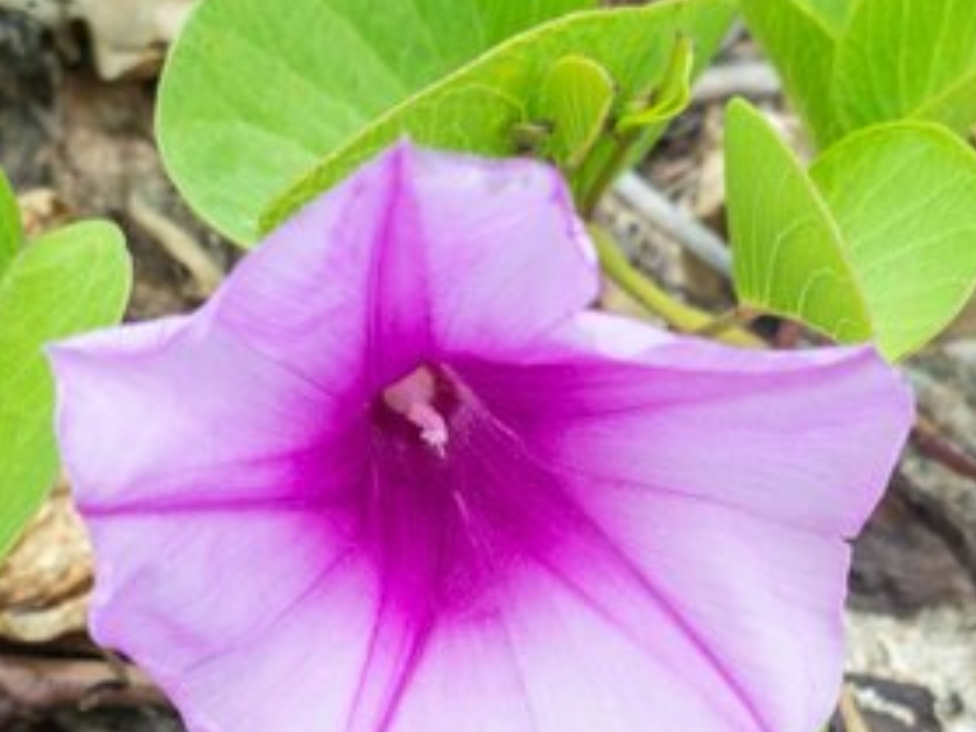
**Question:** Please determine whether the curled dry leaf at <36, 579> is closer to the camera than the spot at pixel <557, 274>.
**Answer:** Nope

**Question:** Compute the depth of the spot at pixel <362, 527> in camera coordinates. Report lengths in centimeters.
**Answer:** 18.0

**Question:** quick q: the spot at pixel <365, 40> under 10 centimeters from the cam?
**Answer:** Nope

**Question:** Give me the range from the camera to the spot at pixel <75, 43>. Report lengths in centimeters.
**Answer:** 26.0

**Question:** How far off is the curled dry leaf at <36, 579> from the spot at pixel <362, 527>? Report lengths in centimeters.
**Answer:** 4.5

